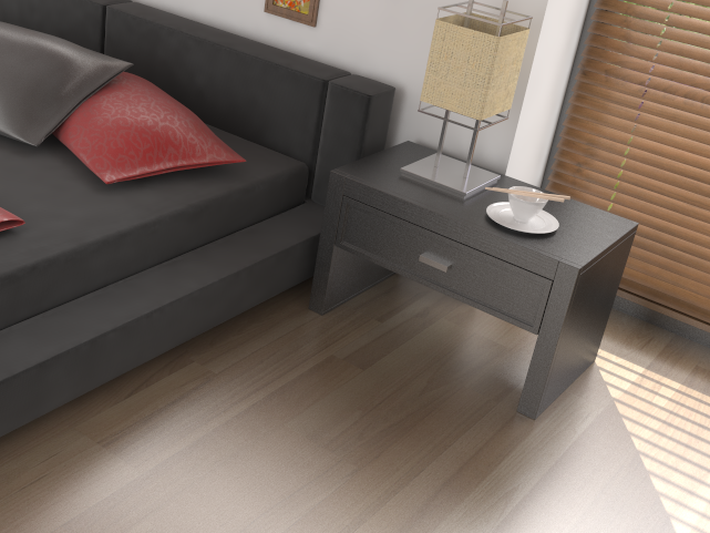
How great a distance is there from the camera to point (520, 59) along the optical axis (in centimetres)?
253

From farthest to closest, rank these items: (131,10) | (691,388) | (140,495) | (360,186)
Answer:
(131,10), (691,388), (360,186), (140,495)

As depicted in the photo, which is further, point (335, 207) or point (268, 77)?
point (268, 77)

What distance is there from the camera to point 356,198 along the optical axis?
257 centimetres

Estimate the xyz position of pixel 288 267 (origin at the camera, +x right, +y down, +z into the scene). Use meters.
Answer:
(-0.18, 0.00, 2.69)

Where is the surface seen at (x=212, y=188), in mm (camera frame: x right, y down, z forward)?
(-388, -211, 2643)

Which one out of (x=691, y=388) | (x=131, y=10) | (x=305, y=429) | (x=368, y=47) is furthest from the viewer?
(x=131, y=10)

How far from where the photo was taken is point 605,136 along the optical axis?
2.90 m

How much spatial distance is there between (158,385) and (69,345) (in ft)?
1.02

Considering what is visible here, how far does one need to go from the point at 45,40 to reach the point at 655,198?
1.83 metres

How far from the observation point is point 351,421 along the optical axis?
7.65 feet

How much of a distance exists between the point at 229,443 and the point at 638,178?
1.46m

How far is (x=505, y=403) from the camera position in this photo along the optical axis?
2511 mm

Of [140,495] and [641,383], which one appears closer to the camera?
[140,495]

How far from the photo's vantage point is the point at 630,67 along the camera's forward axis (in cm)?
280

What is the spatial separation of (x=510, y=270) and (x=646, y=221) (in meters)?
0.72

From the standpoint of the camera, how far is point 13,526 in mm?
1840

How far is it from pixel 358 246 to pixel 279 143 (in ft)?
1.78

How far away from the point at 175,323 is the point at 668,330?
1520mm

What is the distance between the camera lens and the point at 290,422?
7.49 ft

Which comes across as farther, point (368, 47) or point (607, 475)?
point (368, 47)

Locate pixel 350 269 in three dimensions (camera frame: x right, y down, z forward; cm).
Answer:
(-1, 1, 279)

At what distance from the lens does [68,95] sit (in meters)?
2.74
